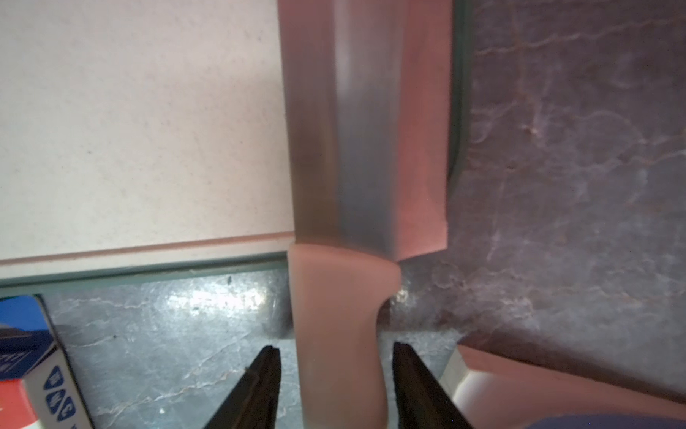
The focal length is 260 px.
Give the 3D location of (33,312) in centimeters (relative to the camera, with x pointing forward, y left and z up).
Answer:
(9.6, 12.4, -3.6)

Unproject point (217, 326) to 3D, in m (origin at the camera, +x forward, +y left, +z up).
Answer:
(0.104, 0.053, -0.043)

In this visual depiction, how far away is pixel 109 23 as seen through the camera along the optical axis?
0.070 m

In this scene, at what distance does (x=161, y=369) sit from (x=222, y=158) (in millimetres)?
93

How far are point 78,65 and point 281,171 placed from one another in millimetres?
64

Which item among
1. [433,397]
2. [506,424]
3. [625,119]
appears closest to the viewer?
[433,397]

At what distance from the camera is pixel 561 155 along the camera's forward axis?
0.095m

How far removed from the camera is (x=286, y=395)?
11.4cm

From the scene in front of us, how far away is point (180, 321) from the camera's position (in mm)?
102

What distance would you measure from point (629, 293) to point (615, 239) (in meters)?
0.026

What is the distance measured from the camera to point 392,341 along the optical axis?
0.110 m

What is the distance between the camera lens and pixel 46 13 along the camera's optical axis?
0.224 feet

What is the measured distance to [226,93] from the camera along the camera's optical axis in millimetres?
76

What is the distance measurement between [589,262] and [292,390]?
13.4 cm

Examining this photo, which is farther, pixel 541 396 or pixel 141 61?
pixel 541 396

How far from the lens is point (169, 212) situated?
8.4 centimetres

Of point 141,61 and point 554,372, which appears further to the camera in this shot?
point 554,372
